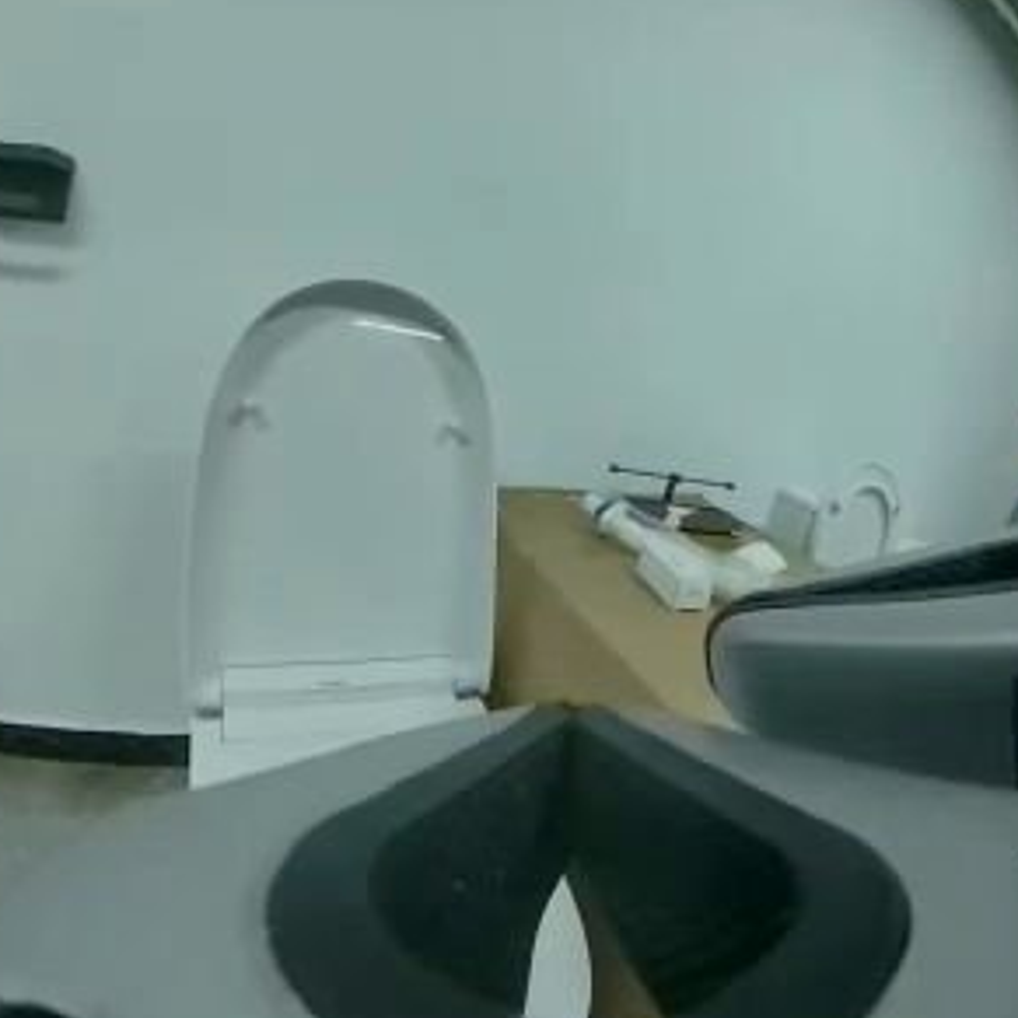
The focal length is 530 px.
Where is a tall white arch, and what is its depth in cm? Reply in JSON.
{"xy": [344, 484], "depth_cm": 63.4}
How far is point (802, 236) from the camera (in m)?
1.169
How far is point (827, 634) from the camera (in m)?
0.073
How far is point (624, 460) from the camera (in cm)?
110.0
